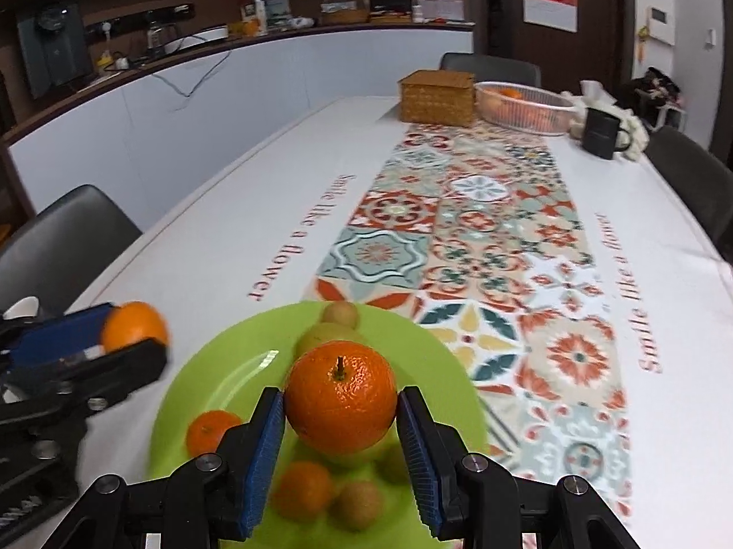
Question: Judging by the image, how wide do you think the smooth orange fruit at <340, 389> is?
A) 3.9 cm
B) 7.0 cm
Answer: A

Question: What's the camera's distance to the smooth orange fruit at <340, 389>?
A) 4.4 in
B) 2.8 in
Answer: A

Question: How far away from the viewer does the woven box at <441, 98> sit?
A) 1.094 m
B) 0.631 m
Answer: B

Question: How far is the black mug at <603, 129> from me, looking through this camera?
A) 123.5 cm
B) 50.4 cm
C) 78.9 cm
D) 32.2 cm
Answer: B

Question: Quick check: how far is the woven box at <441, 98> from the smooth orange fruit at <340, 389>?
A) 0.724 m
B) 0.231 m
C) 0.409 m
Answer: A

